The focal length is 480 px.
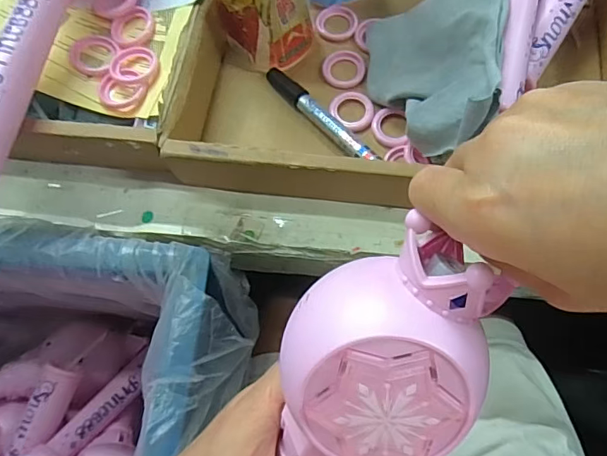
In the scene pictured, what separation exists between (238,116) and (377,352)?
11.24 inches

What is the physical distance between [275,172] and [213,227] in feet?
0.254

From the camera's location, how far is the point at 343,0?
428 mm

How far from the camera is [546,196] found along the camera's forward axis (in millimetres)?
125

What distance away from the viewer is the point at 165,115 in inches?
13.95

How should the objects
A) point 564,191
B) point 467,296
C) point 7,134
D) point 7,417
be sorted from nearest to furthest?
point 564,191, point 467,296, point 7,134, point 7,417

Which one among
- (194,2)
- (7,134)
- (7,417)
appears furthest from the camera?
(7,417)

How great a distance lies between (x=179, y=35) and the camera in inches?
15.54

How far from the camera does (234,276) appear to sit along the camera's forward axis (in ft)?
1.253

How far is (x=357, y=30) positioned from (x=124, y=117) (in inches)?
8.31

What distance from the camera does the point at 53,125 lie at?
35.9 centimetres

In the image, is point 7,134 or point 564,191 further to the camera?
point 7,134

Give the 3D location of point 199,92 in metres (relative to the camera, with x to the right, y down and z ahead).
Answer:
(-0.081, -0.109, 0.395)

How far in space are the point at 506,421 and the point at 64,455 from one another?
16.52 inches

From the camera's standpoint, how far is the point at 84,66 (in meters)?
0.408

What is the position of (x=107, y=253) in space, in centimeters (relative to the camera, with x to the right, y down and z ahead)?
(-13.5, 1.8, 35.5)

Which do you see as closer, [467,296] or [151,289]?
[467,296]

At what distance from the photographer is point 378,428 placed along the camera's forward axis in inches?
7.07

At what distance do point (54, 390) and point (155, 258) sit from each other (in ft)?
0.812

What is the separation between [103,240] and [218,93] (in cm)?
15.5

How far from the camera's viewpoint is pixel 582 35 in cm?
39.9

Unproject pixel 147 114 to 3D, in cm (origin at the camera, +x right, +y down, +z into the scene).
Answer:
(-12.0, -8.9, 39.0)

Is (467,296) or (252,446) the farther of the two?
(252,446)
